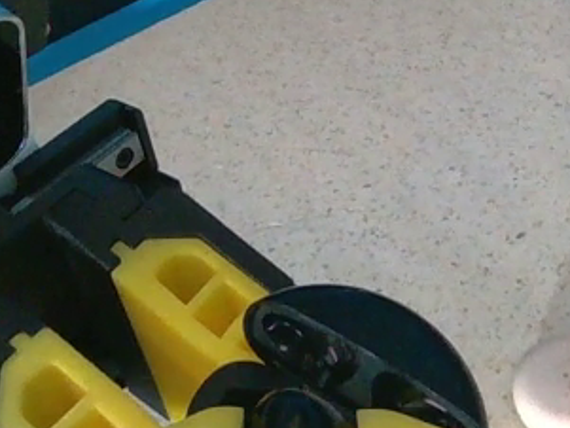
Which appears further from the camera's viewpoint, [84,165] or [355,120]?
[355,120]

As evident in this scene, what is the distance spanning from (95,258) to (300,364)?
0.05 metres

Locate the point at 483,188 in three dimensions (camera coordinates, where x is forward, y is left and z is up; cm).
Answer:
(40.9, -11.0, 1.4)

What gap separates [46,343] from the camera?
0.14 meters

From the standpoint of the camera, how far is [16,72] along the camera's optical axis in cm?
12.5

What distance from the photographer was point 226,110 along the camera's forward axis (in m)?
0.53

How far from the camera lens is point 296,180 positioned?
456 mm

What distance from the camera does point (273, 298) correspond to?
13.3 cm

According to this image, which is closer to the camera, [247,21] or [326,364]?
[326,364]

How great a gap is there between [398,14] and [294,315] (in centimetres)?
46.7

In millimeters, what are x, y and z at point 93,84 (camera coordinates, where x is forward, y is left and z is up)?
(609, 158, 108)

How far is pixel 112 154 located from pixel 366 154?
0.944ft

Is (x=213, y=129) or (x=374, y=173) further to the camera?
(x=213, y=129)

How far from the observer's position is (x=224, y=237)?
16.2cm

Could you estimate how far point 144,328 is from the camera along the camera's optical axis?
6.26 inches

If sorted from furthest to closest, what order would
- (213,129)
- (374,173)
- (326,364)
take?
1. (213,129)
2. (374,173)
3. (326,364)

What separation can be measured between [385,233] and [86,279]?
25.9 cm

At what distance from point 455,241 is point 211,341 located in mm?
263

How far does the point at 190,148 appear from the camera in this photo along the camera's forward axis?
508 mm

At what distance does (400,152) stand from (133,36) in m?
0.31

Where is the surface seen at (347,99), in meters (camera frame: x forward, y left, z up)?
(0.500, -0.042, 0.078)

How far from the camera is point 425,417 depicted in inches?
4.89

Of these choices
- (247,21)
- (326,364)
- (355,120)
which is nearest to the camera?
(326,364)
